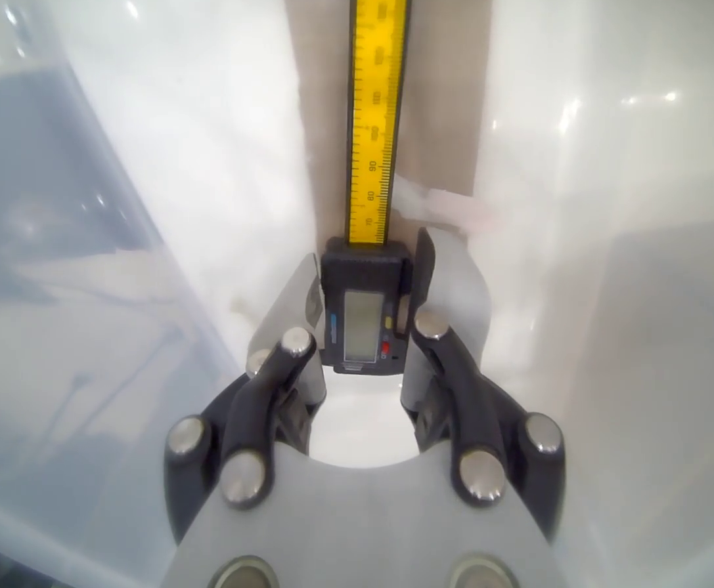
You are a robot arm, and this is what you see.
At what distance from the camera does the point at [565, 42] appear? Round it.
8 cm

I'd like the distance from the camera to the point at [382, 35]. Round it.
8 cm

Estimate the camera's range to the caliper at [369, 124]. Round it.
9 cm

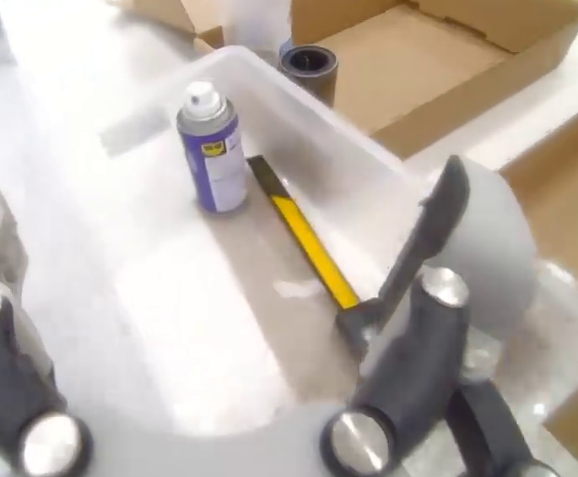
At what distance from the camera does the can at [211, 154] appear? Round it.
28 cm

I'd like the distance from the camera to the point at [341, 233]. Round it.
33 cm

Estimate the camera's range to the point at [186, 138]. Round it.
27 cm

